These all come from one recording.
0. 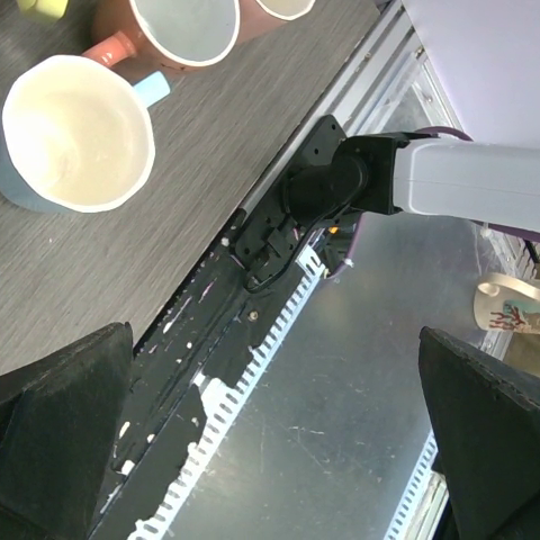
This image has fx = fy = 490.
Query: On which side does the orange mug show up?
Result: Left
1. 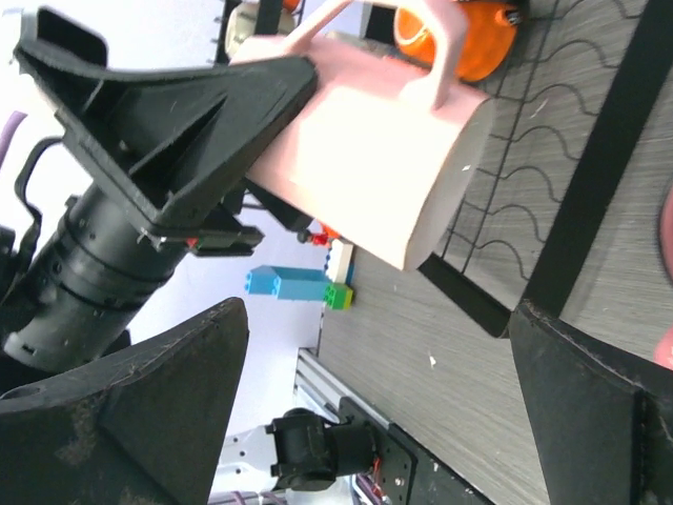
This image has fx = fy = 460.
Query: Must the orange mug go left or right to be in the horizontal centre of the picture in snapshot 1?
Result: Left
